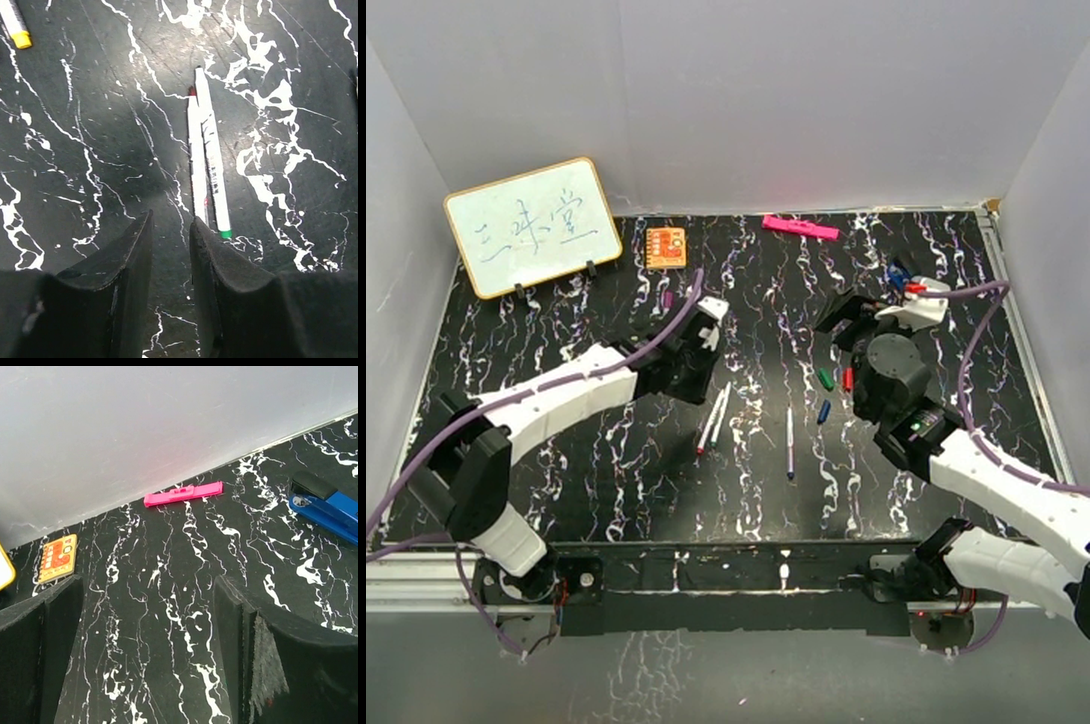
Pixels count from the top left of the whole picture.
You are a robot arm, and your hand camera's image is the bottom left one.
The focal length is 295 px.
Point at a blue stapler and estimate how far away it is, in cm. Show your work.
Position in the image: (338, 513)
Endpoints: (332, 531), (351, 498)
Size in pixels = sqrt((351 - 332)^2 + (531 - 498)^2) = 38 px
True size: about 5.0 cm
Depth = focal length * true size / size in pixels = 295 * 5.0 / 38 = 38.8 cm
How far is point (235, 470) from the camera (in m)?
0.569
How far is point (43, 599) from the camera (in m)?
0.102
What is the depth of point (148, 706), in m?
0.362
